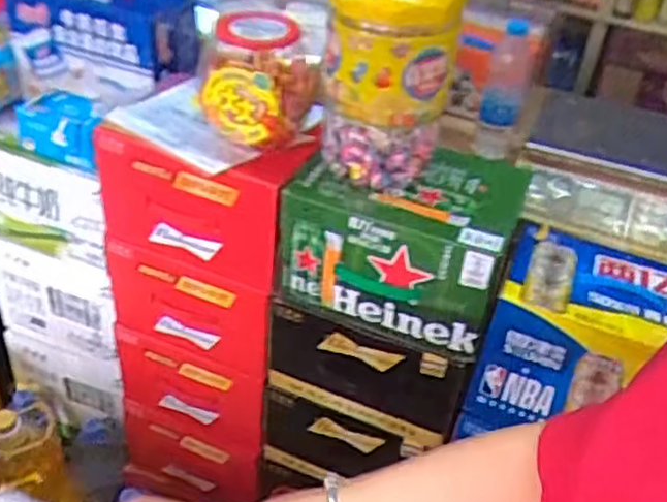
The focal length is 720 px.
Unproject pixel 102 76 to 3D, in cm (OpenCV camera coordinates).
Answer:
(-37.8, -28.5, 118.1)

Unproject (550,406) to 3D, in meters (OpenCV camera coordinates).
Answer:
(0.275, 0.197, 0.908)

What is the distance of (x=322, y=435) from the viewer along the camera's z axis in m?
1.086

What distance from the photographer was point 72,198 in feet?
3.867

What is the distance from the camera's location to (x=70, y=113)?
3.773 ft

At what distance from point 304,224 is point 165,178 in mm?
222

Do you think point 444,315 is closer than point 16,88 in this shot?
Yes

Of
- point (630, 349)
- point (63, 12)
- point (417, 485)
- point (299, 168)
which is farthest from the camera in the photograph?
point (63, 12)

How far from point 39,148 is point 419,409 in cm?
75.6

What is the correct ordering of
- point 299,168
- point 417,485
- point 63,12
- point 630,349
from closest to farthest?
point 417,485 → point 630,349 → point 299,168 → point 63,12

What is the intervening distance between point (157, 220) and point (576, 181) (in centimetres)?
59.1

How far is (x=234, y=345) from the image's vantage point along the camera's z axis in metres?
1.071

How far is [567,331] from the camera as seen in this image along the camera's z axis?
0.837 meters

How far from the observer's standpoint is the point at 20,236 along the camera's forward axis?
1291mm

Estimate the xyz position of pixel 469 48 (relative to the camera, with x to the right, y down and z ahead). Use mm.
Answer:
(239, -357, 1272)

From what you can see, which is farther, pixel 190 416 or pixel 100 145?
pixel 190 416

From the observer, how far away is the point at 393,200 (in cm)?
88.7

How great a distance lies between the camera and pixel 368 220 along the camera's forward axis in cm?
85.6

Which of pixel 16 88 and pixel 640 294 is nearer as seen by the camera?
pixel 640 294

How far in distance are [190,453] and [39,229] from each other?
47.2 centimetres

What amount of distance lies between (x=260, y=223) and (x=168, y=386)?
0.394m

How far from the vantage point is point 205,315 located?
1.068 meters

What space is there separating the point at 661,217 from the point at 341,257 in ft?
1.469
